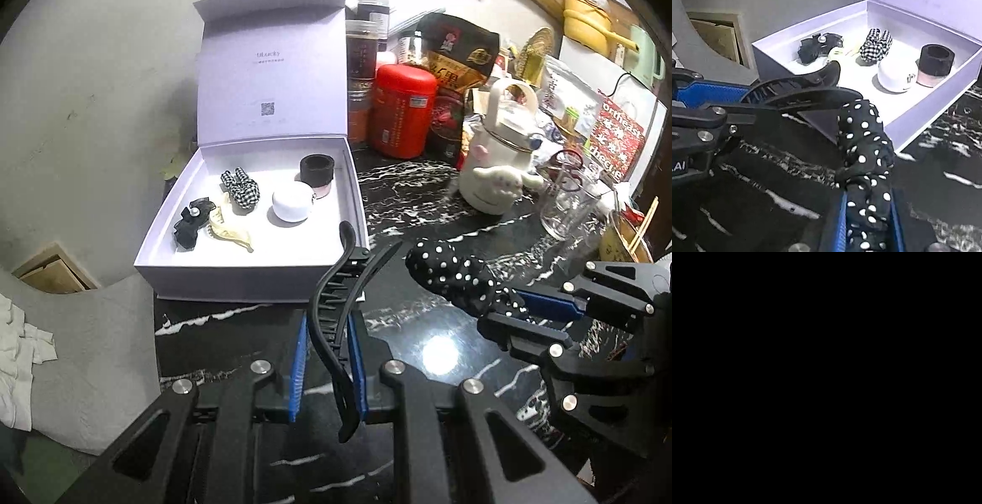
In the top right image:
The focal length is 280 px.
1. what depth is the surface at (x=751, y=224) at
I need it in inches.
9.1
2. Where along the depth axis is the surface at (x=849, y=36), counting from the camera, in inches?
17.8
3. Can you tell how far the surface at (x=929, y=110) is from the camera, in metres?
0.278
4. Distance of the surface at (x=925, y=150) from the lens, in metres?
0.274
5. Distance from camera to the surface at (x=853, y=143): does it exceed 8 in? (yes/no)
No.
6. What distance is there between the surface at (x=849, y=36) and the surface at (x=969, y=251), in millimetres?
376
